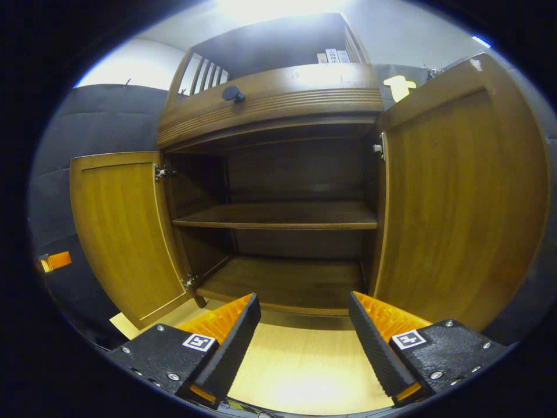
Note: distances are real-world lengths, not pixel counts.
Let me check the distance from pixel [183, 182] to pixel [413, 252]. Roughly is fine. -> ~59 cm
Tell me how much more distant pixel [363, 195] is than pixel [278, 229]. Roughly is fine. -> ~18 cm
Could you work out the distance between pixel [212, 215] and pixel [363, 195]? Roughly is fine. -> ~46 cm
